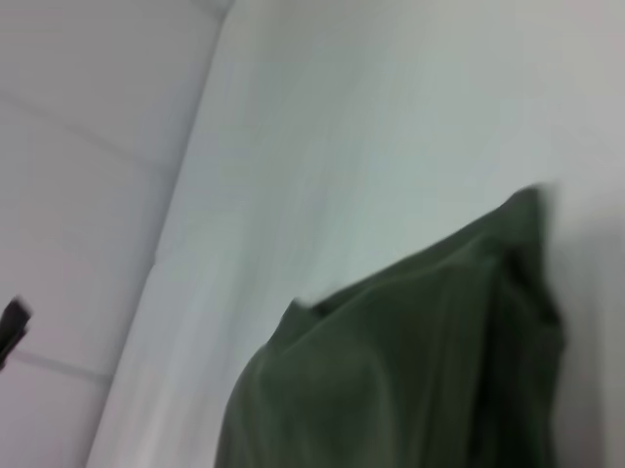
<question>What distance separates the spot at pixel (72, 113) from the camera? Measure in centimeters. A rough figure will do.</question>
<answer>About 103 cm</answer>
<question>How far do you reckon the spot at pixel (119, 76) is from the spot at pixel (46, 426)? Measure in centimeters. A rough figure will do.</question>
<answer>About 62 cm</answer>
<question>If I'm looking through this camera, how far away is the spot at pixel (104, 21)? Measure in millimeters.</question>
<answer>About 1113 mm</answer>
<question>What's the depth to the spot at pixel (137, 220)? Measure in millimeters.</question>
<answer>About 1056 mm</answer>
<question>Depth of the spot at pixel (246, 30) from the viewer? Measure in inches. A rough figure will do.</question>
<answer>About 42 in</answer>
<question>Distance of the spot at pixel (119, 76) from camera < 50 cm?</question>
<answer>No</answer>
